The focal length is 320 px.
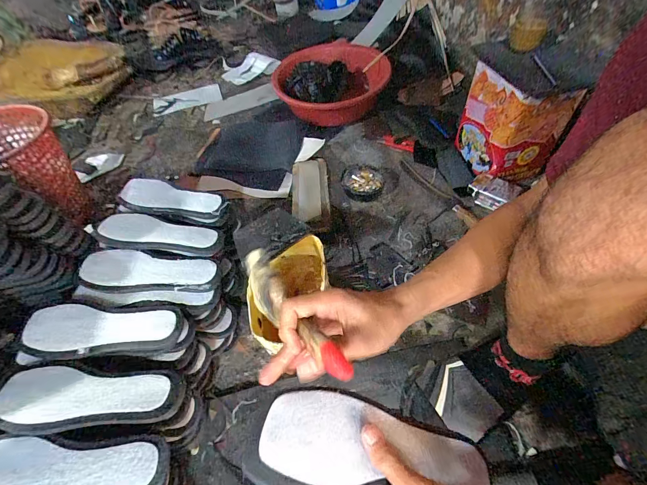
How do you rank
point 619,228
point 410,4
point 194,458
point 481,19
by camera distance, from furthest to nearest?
point 410,4, point 481,19, point 194,458, point 619,228

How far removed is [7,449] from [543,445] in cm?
70.6

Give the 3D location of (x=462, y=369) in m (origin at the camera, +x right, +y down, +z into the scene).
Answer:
(0.210, 0.191, 0.481)

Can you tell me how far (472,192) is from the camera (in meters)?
0.710

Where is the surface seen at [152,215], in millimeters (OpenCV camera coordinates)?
(-336, -53, 626)

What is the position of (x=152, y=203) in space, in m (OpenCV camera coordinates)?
(-0.343, -0.078, 0.636)

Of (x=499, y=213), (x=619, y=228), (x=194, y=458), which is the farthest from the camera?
(x=194, y=458)

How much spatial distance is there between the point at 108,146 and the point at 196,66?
524mm

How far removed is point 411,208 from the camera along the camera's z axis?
2.440 ft

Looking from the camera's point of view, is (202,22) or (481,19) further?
(202,22)

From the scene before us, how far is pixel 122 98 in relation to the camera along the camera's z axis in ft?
3.784

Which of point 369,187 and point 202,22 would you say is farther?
point 202,22

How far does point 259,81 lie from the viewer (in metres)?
1.134

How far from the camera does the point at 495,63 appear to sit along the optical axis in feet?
2.098

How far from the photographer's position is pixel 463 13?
0.880 m

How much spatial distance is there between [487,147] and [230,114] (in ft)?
2.487

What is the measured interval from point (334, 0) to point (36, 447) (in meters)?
1.553

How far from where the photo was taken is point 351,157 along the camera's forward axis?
2.786 ft

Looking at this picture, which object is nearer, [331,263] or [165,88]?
[331,263]

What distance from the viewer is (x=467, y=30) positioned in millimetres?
876

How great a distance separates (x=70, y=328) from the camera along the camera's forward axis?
48.5cm

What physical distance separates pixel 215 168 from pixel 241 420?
2.127 ft

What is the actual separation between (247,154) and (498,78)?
632 mm
